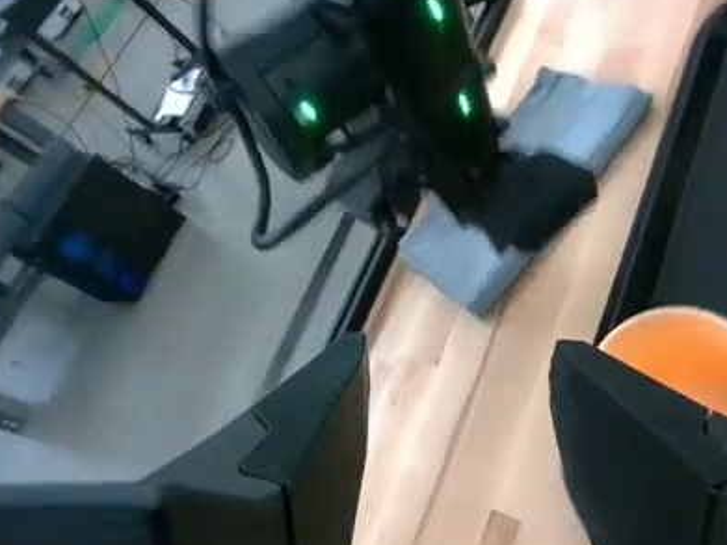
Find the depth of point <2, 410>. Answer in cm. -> 281.5
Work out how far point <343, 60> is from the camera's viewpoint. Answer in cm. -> 28.9
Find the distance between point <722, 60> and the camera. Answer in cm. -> 45.7
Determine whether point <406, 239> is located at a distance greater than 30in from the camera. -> Nope
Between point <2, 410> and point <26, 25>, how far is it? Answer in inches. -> 67.5
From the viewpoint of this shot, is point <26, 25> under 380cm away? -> Yep
